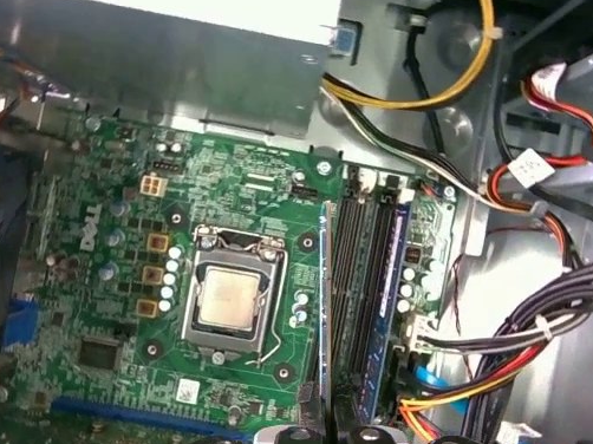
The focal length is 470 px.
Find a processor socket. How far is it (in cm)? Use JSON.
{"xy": [240, 266], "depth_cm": 25.9}
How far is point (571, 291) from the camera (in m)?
0.21
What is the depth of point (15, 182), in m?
0.20
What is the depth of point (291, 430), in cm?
10.8
